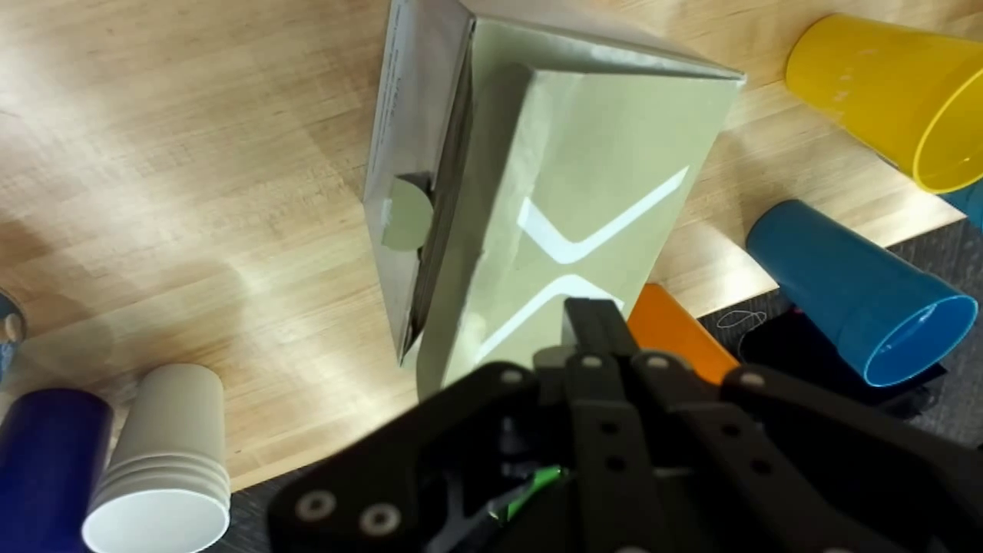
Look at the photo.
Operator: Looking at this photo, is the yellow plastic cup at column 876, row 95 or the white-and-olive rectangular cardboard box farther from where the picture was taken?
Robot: The more distant is the yellow plastic cup.
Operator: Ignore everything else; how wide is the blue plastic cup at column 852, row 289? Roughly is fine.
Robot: Around 79 mm, I'd say.
